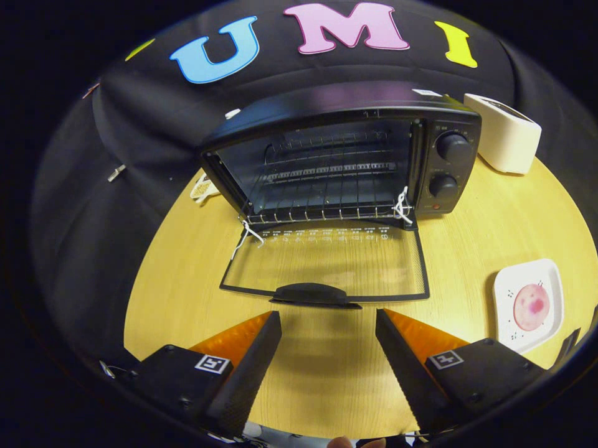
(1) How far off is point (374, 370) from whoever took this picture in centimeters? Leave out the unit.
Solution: 16.0
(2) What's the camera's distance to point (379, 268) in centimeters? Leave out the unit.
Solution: 24.1
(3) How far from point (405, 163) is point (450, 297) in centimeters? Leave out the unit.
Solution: 20.0
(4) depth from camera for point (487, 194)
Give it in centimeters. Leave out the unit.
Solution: 24.5
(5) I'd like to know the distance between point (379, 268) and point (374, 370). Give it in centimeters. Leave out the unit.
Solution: 15.1
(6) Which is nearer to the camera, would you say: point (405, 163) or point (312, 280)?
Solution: point (405, 163)
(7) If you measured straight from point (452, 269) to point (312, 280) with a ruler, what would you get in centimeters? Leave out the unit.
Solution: 19.0
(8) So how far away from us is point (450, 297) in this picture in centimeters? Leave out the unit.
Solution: 18.2
